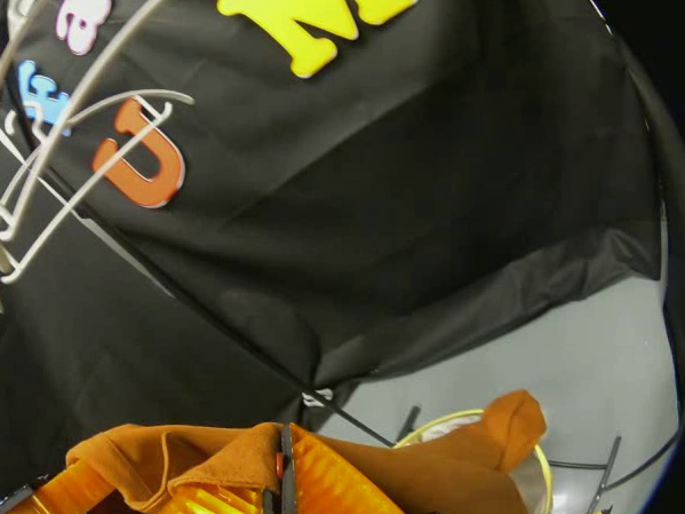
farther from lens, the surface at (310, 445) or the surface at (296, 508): surface at (310, 445)
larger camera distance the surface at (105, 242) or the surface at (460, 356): surface at (460, 356)
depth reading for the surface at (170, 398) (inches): 40
